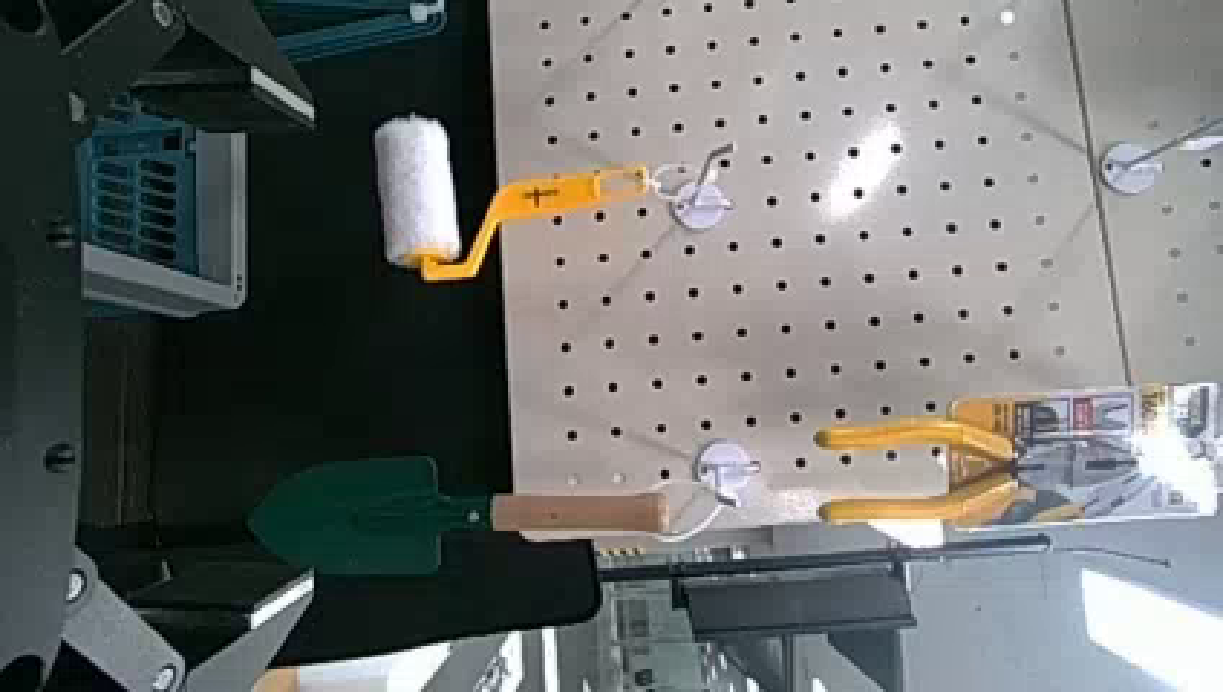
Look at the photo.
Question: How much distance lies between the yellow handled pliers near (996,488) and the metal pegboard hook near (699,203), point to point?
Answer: Approximately 239 mm.

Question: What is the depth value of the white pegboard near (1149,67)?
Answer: Approximately 414 mm.

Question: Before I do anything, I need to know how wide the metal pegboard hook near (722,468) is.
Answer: Approximately 37 mm.

